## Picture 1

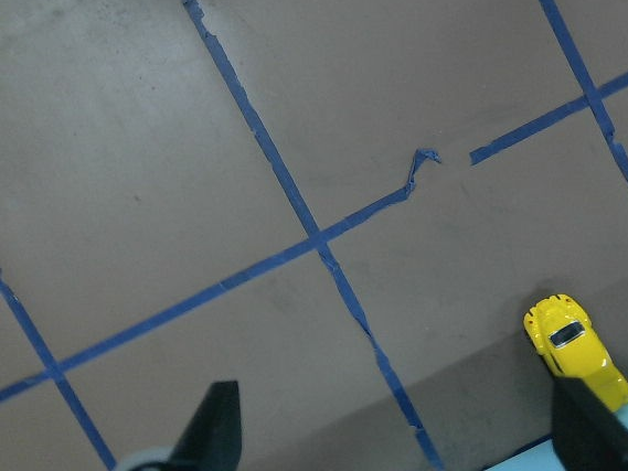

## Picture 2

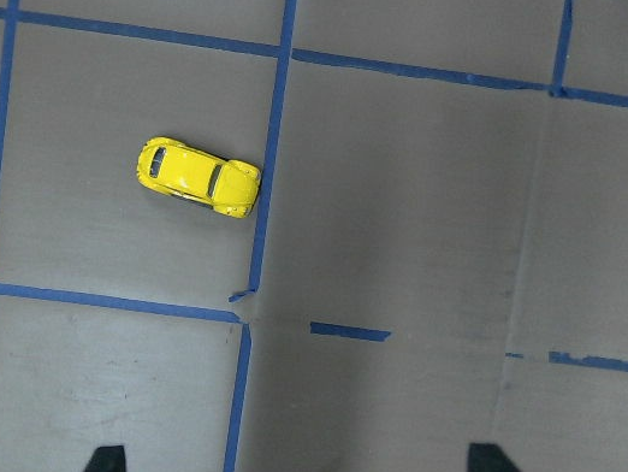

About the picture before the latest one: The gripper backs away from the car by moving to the left.
